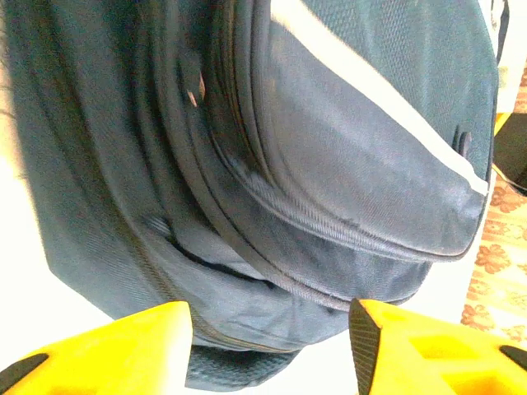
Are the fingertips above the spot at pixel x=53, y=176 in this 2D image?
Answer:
No.
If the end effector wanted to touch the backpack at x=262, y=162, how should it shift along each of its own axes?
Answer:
3 mm to the left, 33 mm up and 38 mm forward.
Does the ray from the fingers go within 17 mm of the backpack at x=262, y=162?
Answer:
No.
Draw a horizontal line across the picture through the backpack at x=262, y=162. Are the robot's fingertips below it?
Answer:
Yes.
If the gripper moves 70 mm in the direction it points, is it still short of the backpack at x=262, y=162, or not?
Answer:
No.
